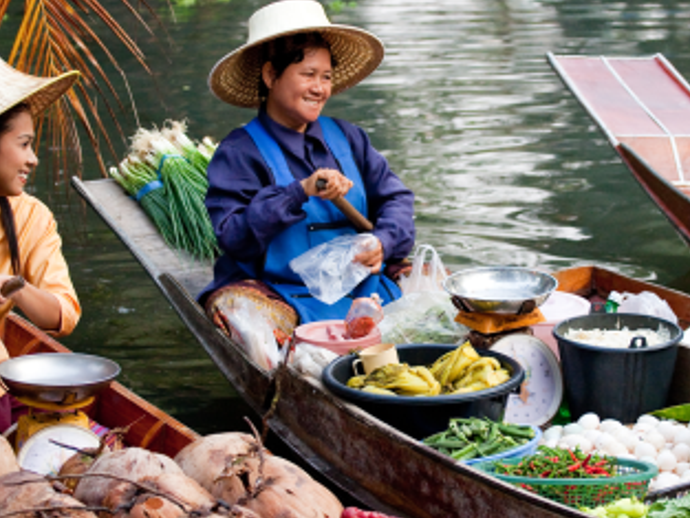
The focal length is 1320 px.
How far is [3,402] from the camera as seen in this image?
417cm

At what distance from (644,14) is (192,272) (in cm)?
776

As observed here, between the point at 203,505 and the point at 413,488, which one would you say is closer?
the point at 203,505

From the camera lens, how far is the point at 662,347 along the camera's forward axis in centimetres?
406

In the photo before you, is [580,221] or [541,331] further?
[580,221]

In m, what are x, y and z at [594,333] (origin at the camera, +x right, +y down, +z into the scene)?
(0.82, 0.25, 4.29)

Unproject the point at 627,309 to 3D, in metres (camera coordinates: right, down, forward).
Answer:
(1.00, 0.18, 4.63)

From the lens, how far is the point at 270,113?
15.9 feet

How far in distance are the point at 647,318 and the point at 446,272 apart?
91cm

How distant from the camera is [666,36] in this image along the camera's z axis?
11249mm

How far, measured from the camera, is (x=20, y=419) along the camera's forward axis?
12.8ft

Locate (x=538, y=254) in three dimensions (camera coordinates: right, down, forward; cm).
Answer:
(105, -2, 709)

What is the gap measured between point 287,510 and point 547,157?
5842 mm

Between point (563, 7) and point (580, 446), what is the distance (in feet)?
30.3

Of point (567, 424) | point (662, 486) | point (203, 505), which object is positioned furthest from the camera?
point (567, 424)

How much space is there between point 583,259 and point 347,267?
2.65 metres

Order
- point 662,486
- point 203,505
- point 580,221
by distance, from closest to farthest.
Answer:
point 203,505, point 662,486, point 580,221

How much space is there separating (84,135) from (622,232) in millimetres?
4229

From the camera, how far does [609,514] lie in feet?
10.9

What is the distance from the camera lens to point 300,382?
4.19 meters

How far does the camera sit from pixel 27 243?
405 cm

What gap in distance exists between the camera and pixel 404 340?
4.53 m

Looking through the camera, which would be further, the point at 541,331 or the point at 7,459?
the point at 541,331
